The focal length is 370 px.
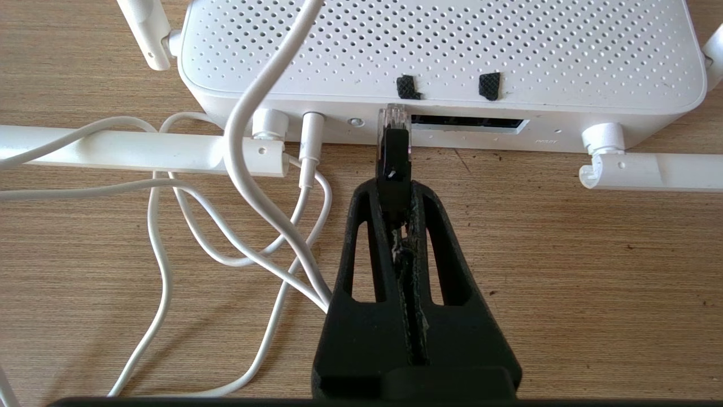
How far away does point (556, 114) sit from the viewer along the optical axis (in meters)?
0.136

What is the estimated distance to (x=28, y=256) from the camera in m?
0.153

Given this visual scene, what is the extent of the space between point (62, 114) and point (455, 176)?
0.614 feet

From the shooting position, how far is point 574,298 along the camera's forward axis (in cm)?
14.7

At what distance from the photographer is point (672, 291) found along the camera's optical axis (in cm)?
14.7

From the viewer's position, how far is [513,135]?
0.501 ft

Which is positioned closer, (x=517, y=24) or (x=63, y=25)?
(x=517, y=24)

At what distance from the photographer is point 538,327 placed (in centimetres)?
14.4

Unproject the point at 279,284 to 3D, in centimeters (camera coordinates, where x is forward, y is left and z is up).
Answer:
(14.9, 3.3, -3.1)

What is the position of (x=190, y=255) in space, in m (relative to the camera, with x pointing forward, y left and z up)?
(0.153, 0.072, -0.020)

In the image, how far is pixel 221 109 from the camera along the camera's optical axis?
0.478 feet

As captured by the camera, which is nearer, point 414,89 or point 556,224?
point 414,89

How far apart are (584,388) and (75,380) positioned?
7.62 inches

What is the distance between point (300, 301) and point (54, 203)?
11.9cm

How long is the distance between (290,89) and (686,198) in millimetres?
175

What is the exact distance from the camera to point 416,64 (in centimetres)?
13.6

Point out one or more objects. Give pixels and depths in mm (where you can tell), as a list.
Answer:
- router (441,51): 137 mm
- ethernet cable (393,152)

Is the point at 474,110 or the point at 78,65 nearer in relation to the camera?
the point at 474,110
